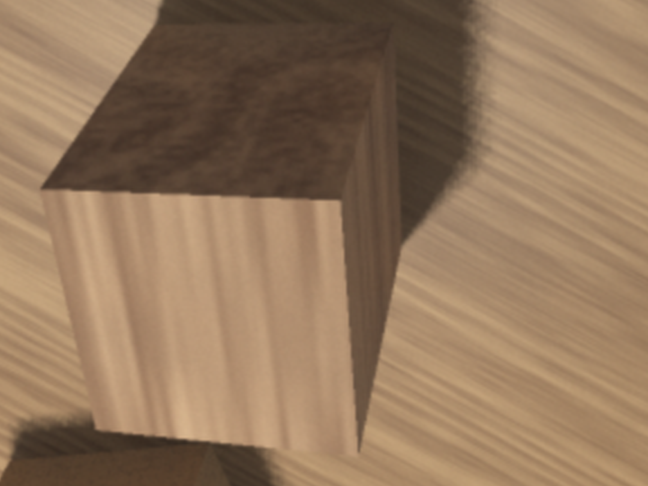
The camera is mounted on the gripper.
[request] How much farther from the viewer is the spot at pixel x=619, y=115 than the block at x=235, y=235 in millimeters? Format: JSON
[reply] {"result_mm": 51}
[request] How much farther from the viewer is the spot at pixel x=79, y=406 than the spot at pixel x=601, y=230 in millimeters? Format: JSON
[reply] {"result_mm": 64}
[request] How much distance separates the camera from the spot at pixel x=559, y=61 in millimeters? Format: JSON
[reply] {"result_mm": 237}
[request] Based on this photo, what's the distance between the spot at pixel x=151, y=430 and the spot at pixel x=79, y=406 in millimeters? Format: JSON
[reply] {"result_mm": 107}
